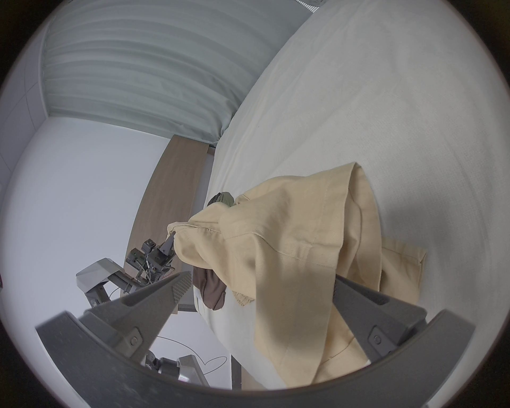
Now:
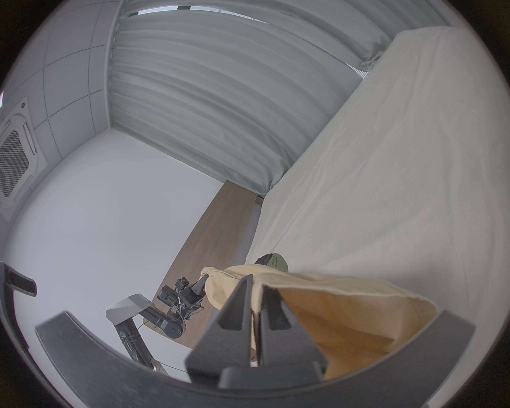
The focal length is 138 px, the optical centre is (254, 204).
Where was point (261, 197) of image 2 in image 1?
[213, 146]
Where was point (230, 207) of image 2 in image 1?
[180, 161]
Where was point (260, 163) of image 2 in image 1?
[206, 109]
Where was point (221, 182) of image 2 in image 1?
[167, 138]
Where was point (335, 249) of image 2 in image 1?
[272, 161]
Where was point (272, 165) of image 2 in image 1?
[219, 108]
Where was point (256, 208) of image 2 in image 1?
[208, 159]
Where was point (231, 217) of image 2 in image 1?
[183, 172]
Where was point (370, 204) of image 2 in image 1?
[305, 104]
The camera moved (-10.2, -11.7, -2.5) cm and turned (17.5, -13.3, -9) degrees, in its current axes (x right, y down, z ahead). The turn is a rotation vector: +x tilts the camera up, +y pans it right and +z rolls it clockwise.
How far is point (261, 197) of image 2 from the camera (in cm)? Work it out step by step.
In image 1: (213, 146)
Lens distortion: small
Without the rotation = (213, 146) rotated by (-17.5, 13.3, 9) degrees = (253, 190)
Disparity in x = 253 - 261 = -8 px, too small to triangulate
Estimated depth ≈ 156.8 cm
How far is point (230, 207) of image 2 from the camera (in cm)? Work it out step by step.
In image 1: (180, 161)
Lens distortion: too large to triangulate
Estimated depth ≈ 133.9 cm
